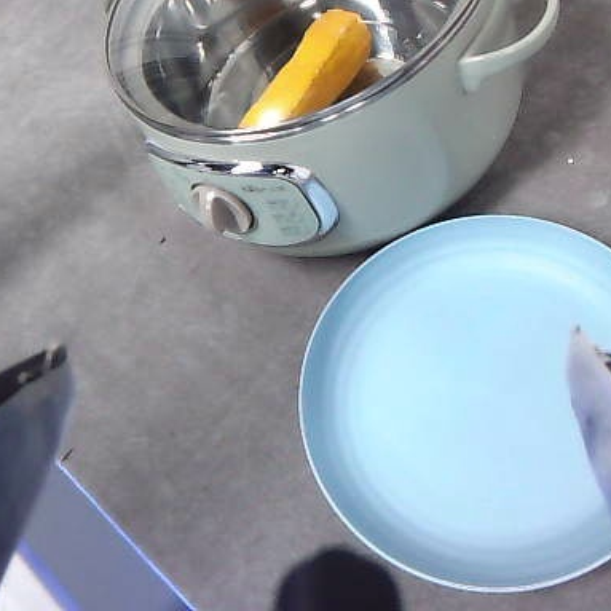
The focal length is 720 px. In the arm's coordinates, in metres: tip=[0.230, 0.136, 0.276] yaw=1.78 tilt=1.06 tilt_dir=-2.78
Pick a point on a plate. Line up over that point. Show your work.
Plate: at (498, 396)
Where the gripper would land: below the image
Gap right in the image ≈ 0.029 m
Gap up in the image ≈ 0.102 m
Image right, in the arm's axes = (cos(yaw), sin(yaw)) = (cos(1.78), sin(1.78)) = (-0.208, 0.978)
Image up, in the arm's axes = (-sin(yaw), cos(yaw)) = (-0.978, -0.208)
Move = gap right * image right + gap up * image up = 0.029 * (-0.208, 0.978) + 0.102 * (-0.978, -0.208) = (-0.106, 0.007) m
Goal = tip + move = (0.230, 0.136) + (-0.106, 0.007) = (0.124, 0.143) m
Distance to move = sqrt((-0.106)^2 + 0.007^2) = 0.106 m
Lined up already (within 0.02 m)? 0.106 >= 0.02, so no
